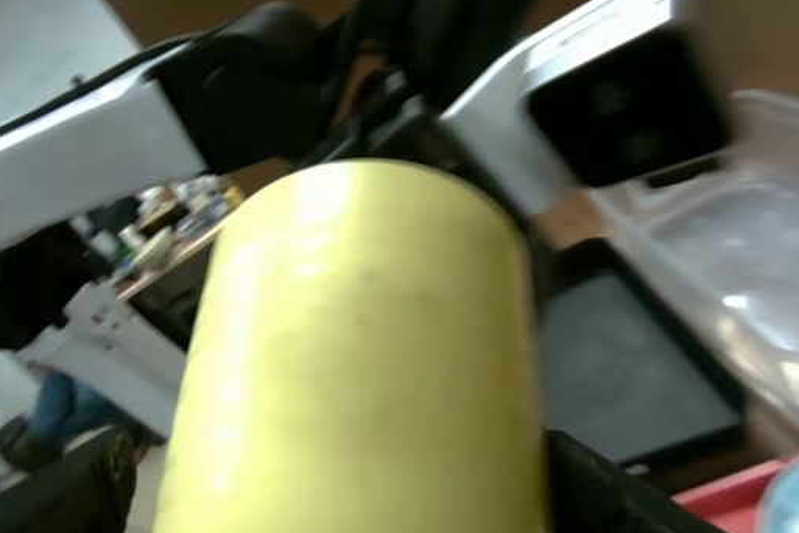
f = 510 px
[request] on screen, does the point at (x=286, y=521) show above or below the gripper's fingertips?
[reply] Below
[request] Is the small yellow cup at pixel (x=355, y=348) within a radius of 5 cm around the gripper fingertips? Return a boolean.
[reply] True
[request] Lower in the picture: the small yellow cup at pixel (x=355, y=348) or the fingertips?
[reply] The fingertips
